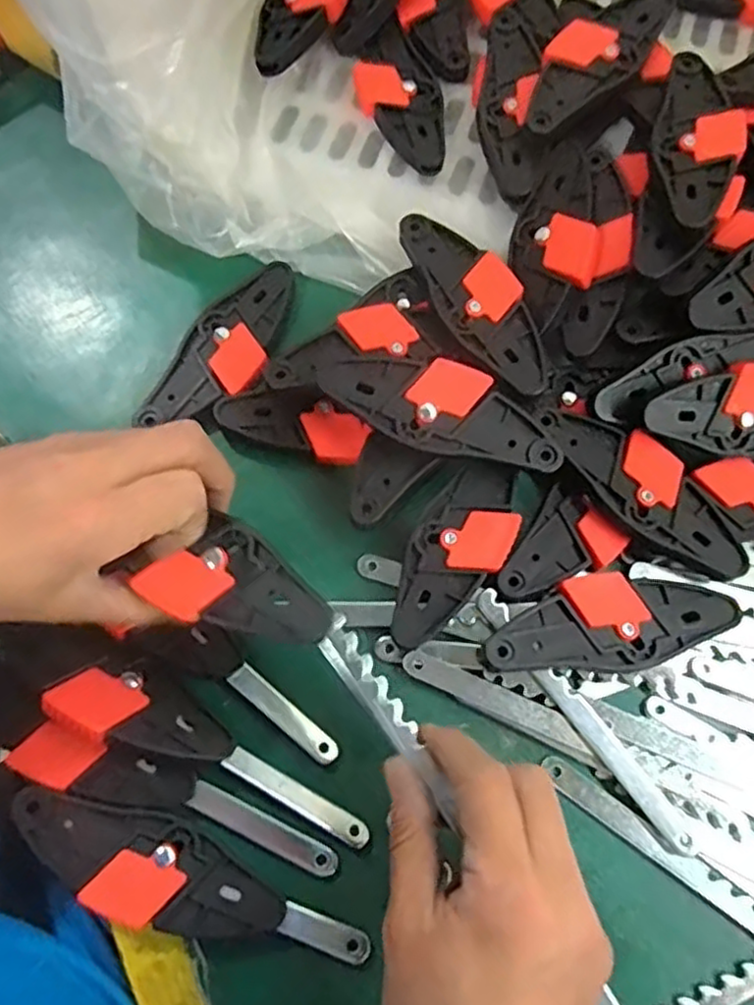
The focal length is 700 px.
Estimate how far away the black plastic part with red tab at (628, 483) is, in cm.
36.2
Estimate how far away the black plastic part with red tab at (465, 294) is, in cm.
37.1
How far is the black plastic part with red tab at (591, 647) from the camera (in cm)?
34.3
